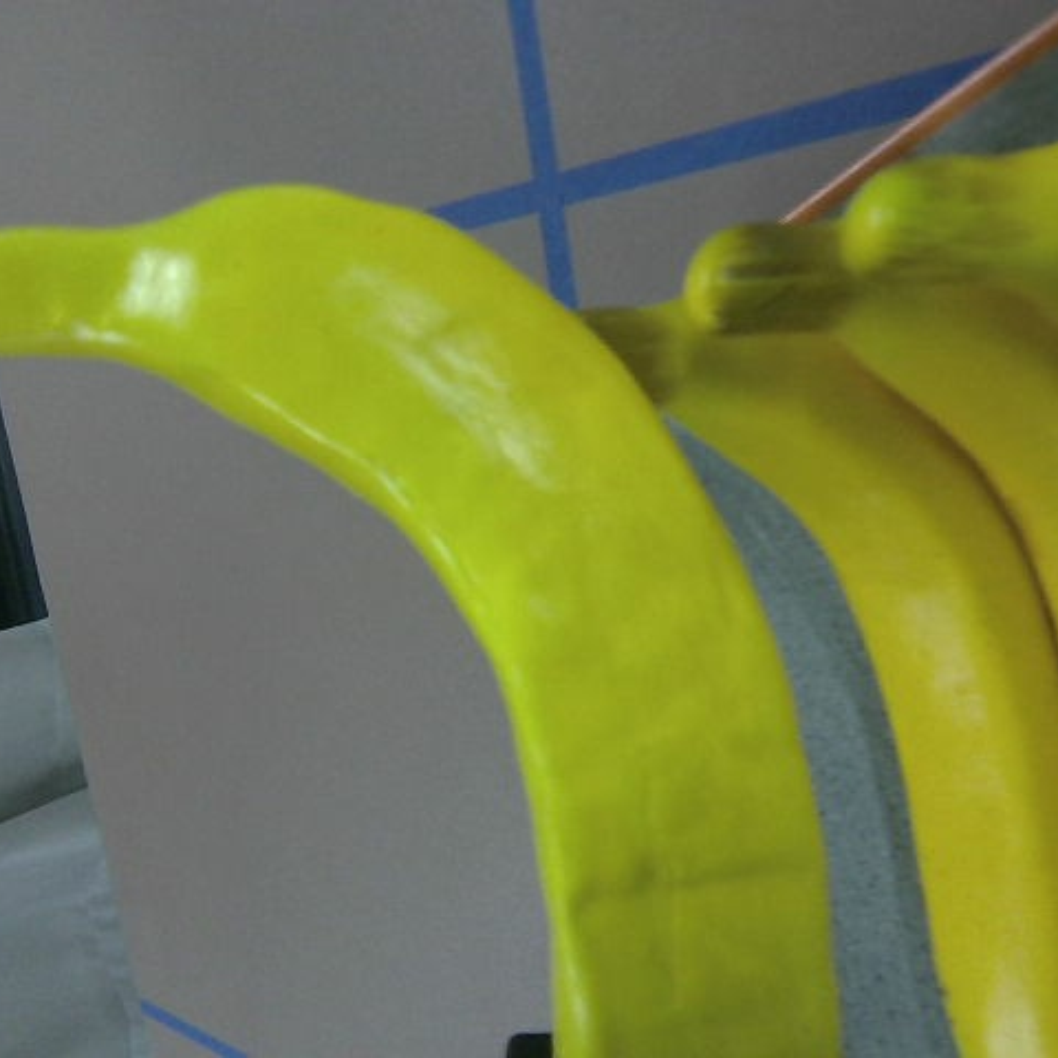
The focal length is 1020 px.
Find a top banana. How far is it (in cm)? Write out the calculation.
Location: (382, 347)
Edge pixels: (162, 220), (834, 988)
Apparent size = sqrt((834 - 162)**2 + (988 - 220)**2) = 1020 px
Real size ~ 11.8 cm
Depth = focal length * real size / apparent size = 1020 * 11.8 / 1020 = 11.8 cm
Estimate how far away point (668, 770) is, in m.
0.109
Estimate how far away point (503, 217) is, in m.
0.327
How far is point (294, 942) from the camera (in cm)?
49.5
